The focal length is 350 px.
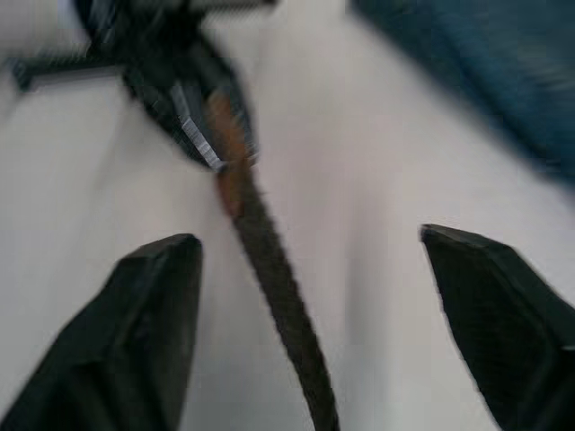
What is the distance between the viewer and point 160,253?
7.2 cm

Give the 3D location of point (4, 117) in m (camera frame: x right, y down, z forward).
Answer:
(-0.206, -0.069, 0.252)

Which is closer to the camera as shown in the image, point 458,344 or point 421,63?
point 458,344

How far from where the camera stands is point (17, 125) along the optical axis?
0.25 meters

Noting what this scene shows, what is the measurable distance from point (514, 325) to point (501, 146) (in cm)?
15.7

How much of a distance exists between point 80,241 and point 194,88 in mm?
119

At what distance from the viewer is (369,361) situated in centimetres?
14.3

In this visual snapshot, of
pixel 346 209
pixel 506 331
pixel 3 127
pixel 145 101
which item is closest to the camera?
pixel 506 331

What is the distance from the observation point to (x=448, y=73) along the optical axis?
21.3cm

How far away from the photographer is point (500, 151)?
0.19 metres

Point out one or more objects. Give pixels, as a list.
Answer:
- strap [274, 269]

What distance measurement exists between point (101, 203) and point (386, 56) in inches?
7.91

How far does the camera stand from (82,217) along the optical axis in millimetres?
204

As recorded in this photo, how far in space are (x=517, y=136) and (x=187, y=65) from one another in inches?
6.87

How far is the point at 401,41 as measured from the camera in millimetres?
231

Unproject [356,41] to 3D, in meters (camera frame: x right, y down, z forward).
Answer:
(0.046, -0.117, 0.239)

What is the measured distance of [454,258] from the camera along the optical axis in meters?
0.08

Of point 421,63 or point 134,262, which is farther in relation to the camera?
point 421,63
